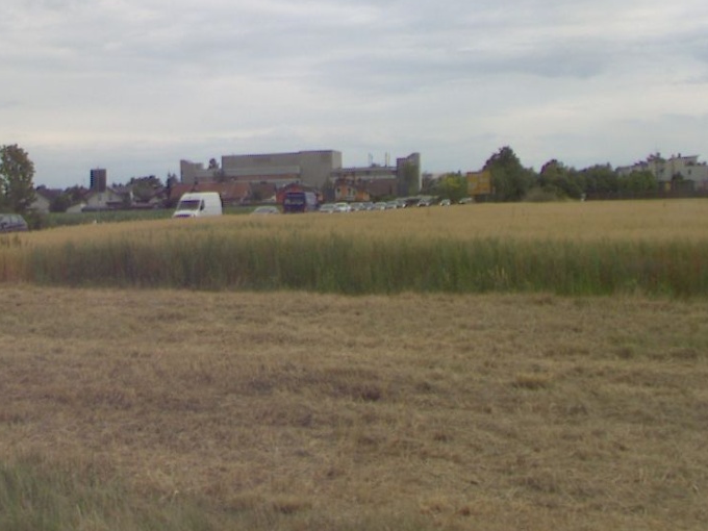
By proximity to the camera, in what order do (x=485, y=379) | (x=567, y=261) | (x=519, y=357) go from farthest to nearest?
(x=567, y=261)
(x=519, y=357)
(x=485, y=379)

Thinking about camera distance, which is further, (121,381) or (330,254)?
(330,254)

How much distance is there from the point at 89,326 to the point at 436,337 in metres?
4.62

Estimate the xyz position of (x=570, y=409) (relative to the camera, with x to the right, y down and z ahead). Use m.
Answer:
(1.62, 1.08, 8.71)

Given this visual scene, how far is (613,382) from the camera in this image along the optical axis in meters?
10.3

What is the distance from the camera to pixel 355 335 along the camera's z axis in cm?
1303

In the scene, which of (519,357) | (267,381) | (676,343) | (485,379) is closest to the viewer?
(267,381)

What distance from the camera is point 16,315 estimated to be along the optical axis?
15.0m

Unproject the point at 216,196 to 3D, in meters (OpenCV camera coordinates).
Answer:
(-10.55, -5.10, 77.90)

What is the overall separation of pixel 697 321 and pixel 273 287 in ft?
24.4

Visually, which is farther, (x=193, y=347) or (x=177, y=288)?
(x=177, y=288)

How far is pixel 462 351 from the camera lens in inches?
475

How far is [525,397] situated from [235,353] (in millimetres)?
3558

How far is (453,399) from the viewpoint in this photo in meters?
9.09

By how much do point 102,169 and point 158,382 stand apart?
62.0 metres

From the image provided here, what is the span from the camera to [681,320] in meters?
14.7

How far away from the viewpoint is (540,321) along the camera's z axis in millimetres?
14521

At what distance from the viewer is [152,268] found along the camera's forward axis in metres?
20.1

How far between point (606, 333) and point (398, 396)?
500 cm

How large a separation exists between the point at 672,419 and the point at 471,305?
7.60m

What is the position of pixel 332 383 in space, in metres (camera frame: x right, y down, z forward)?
(-0.22, 1.03, 9.48)

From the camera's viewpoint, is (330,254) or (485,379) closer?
(485,379)

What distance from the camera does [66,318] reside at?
14.7 m
